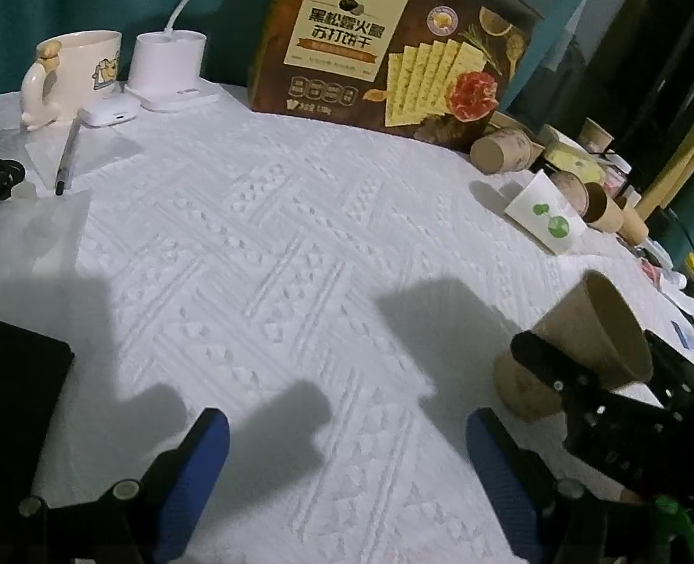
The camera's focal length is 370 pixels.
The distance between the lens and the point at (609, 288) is 191 mm.
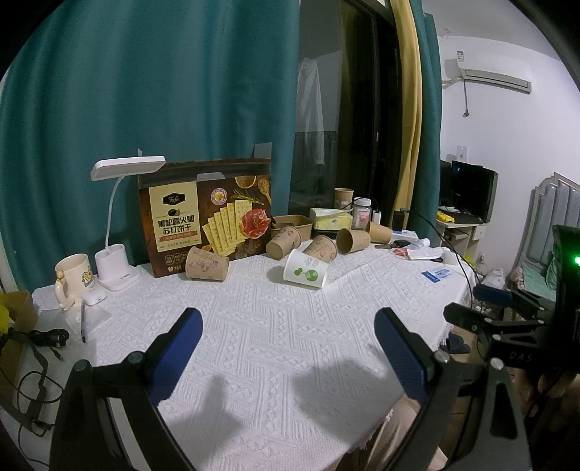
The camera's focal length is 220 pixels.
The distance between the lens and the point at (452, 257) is 558 mm.
